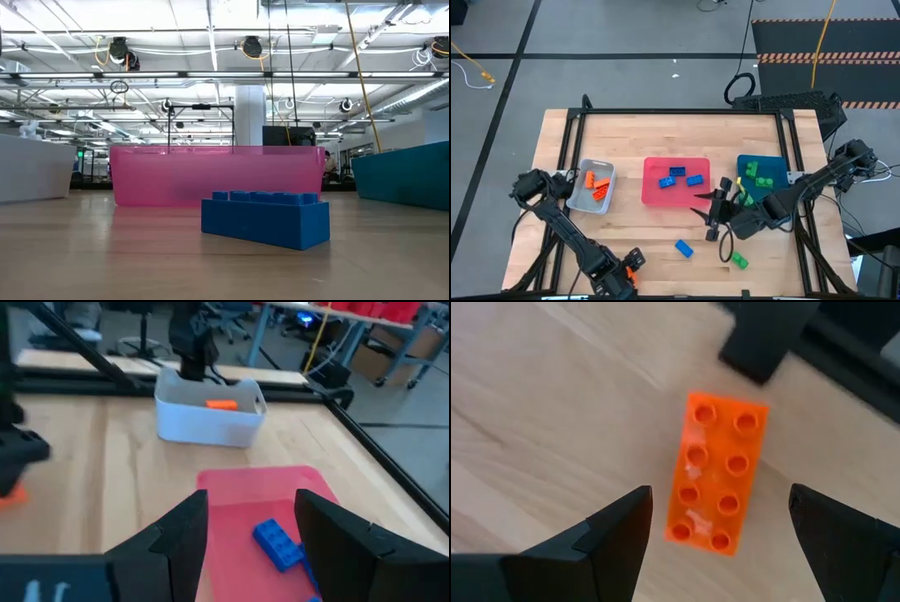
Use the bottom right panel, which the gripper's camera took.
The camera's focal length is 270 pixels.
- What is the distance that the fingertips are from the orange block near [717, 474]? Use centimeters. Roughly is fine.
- roughly 1cm
